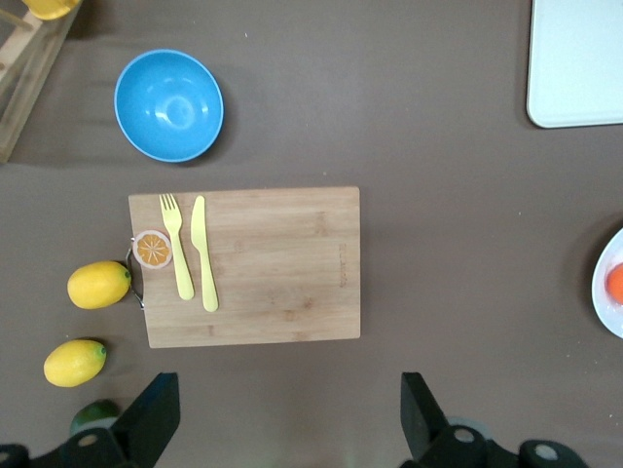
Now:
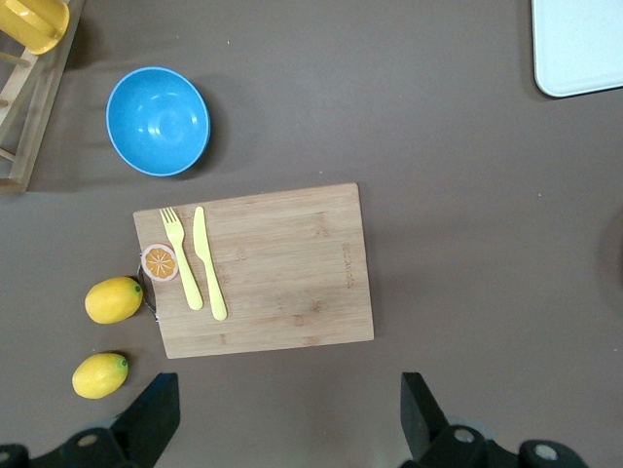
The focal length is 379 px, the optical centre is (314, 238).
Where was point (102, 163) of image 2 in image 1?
[99, 141]
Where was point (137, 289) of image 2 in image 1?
[127, 274]
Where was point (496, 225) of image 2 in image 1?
[480, 238]
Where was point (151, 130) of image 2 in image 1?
[158, 113]
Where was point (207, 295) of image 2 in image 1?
[199, 286]
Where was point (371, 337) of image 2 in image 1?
[357, 335]
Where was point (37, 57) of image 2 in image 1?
[42, 21]
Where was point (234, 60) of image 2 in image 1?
[250, 54]
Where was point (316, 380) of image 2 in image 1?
[300, 375]
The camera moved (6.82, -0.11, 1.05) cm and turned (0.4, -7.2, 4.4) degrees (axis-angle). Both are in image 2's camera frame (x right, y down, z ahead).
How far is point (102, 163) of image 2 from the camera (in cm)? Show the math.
Match in image 1: (99, 141)
Lens distortion: small
Without the rotation = (99, 141) rotated by (-0.4, 7.2, -4.4) degrees = (152, 164)
Parallax in x = 152 - 102 = 50 px
Pixels from centre = 152 - 314 = -162 px
Depth = (focal length · move right - pixels from centre · move ahead) / parallax = (379 · 6.82 - (-162) · 1.05) / 50 = (2584.78 - (-170.1)) / 50 = 2754.88 / 50 = 55.1 cm
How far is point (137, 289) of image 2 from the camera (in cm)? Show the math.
Match in image 1: (127, 274)
Lens distortion: small
Without the rotation = (127, 274) rotated by (-0.4, 7.2, -4.4) degrees = (186, 287)
Parallax in x = 186 - 137 = 49 px
Pixels from centre = 186 - 314 = -128 px
Depth = (focal length · move right - pixels from centre · move ahead) / parallax = (379 · 6.82 - (-128) · 1.05) / 49 = (2584.78 - (-134.4)) / 49 = 2719.18 / 49 = 55.5 cm
